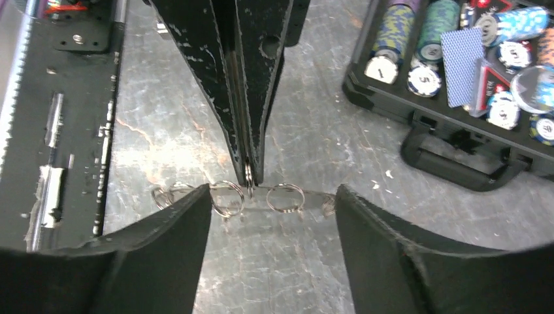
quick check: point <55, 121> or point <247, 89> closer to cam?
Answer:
Point <247, 89>
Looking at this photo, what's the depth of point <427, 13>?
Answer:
35.7 centimeters
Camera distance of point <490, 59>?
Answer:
34.8 centimeters
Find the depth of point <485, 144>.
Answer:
33.2 centimeters
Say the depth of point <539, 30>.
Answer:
35.4 centimeters
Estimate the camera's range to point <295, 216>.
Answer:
34.3 centimeters
